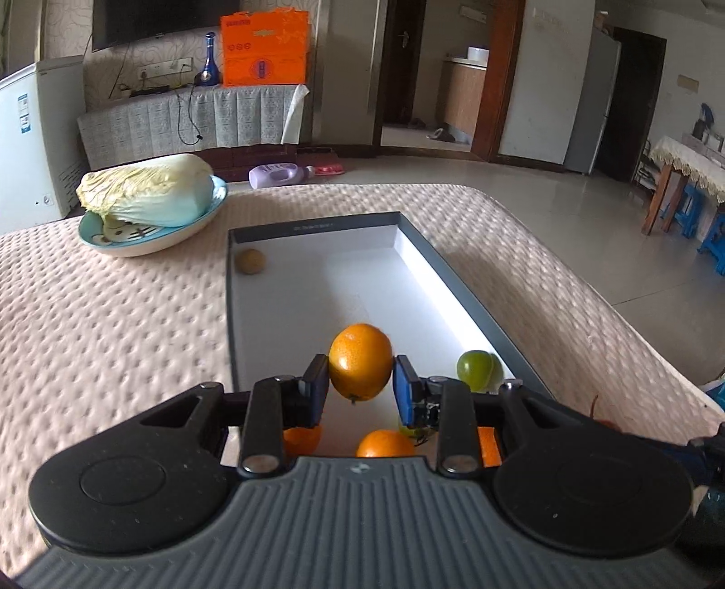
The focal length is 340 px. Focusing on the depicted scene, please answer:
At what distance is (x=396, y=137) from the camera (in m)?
2.56

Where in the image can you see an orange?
[360,361]

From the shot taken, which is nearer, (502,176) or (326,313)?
(326,313)

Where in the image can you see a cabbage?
(145, 188)

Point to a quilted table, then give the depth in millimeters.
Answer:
(113, 326), 235 millimeters

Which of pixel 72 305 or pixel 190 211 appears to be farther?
pixel 190 211

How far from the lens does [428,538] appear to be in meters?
0.04

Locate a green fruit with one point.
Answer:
[474, 369]

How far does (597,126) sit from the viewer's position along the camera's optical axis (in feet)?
7.76

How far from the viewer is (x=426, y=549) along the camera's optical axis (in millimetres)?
41

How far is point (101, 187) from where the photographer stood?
30.7 cm

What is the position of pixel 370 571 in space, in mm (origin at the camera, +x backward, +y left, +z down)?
(-37, -1, 42)

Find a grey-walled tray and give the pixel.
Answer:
(232, 317)

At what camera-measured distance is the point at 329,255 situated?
33.1cm

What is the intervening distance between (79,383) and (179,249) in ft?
0.61

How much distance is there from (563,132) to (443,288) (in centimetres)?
295.8

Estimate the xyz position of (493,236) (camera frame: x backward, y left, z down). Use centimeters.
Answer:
(-40.9, -16.9, -6.2)

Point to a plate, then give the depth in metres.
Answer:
(136, 245), 0.280 metres

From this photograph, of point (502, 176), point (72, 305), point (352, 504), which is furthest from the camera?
point (502, 176)

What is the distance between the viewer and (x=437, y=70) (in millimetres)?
2874

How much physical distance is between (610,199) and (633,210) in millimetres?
255

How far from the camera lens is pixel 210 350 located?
9.14 inches

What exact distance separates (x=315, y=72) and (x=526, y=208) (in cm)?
147.9
